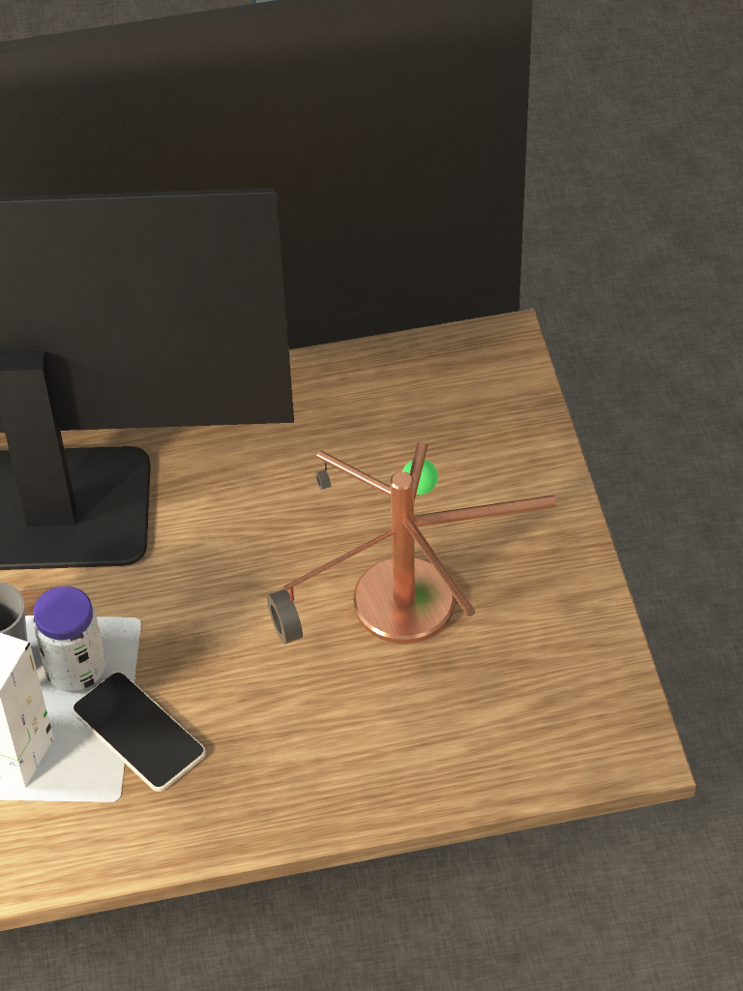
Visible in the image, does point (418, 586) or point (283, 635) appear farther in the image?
point (418, 586)

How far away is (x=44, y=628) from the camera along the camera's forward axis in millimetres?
2373

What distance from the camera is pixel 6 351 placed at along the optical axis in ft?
7.835

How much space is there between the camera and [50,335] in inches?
93.30

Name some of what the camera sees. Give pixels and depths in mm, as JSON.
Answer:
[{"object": "phone", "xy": [138, 731], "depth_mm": 2414}]

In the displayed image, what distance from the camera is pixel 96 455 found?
2648 millimetres

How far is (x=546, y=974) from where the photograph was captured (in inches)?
124.11

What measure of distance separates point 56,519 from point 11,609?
175mm

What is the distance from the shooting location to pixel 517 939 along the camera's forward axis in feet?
10.453

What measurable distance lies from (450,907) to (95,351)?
118.0 centimetres

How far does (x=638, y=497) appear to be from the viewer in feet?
12.021

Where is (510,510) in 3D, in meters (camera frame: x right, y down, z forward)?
(0.147, 0.016, 2.388)

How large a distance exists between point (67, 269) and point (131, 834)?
587 millimetres

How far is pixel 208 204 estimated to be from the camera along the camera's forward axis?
2.226 metres

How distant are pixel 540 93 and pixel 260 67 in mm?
1803

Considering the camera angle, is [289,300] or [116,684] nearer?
[116,684]

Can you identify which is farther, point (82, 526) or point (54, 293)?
point (82, 526)

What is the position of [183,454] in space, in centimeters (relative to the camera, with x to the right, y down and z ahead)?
(-22.1, -4.8, 265.8)
